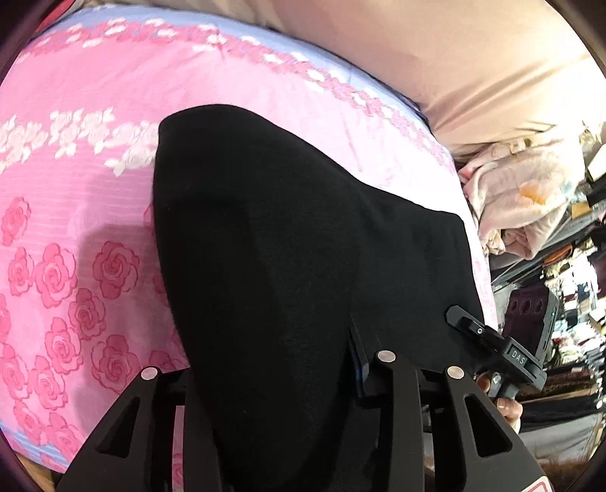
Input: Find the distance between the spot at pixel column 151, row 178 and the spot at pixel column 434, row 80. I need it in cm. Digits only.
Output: 62.5
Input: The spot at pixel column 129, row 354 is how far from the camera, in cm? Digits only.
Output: 9.0
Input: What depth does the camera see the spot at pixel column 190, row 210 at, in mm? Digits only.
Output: 85
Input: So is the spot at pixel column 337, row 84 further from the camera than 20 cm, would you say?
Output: yes
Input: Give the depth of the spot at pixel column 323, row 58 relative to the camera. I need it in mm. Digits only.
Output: 373
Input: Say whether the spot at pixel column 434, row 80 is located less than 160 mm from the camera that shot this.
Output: no
